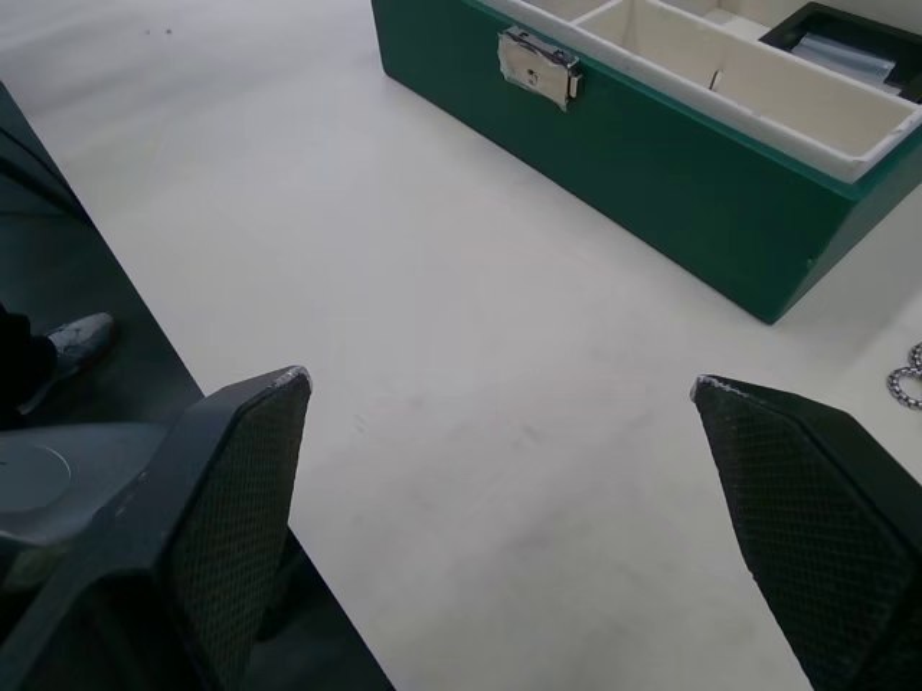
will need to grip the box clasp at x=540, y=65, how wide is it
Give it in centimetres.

1.7 cm

